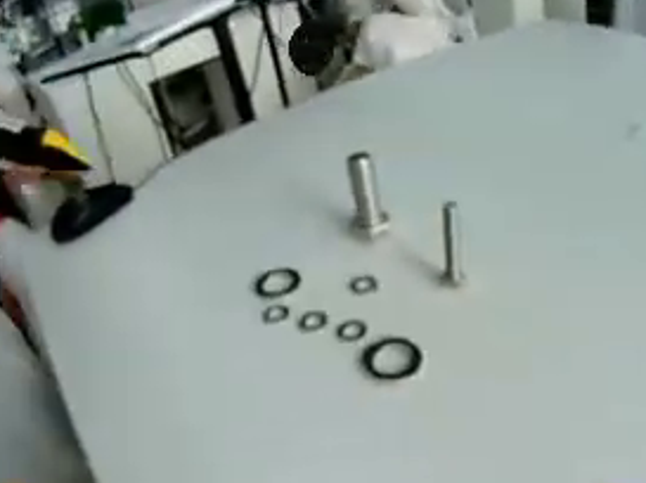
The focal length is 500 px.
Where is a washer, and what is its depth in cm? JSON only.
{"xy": [391, 342], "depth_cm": 30.5}
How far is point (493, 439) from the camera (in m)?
0.232
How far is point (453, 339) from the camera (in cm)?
29.3
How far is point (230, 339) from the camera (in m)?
0.342
